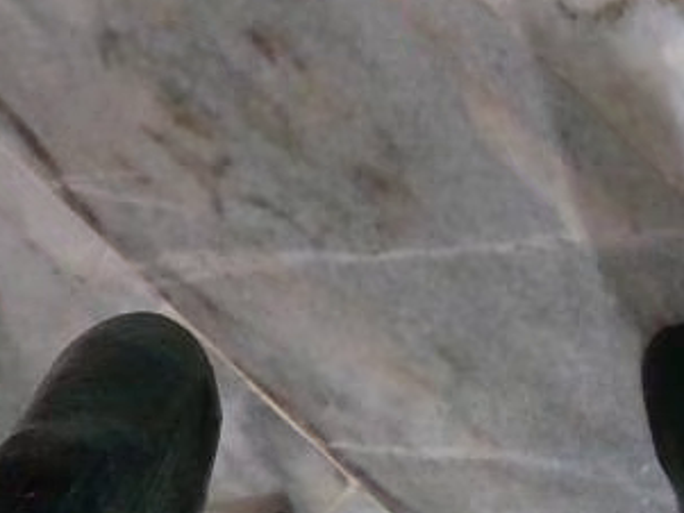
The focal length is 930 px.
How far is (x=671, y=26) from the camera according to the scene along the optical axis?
613mm

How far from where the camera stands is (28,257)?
2.368 ft

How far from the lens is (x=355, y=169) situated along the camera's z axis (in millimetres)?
662

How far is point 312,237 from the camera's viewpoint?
673mm

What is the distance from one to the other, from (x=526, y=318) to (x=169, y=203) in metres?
0.270

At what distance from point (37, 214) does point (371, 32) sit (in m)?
0.281

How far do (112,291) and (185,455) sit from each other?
63.8 cm

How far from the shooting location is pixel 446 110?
64.7cm

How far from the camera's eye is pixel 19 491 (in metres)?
0.068

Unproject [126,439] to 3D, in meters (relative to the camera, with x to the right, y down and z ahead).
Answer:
(-0.018, 0.015, 0.077)

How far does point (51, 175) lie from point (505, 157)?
0.332 m

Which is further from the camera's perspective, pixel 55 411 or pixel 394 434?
pixel 394 434

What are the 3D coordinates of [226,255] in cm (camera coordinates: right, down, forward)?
(-8.2, 0.0, 68.8)

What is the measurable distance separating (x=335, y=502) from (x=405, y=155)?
26.2cm

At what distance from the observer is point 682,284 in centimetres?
62.3

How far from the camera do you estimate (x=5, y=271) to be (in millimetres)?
727

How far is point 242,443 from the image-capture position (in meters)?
0.698

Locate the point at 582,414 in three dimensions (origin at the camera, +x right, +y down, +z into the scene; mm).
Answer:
(172, 112, 640)

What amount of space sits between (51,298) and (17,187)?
85mm
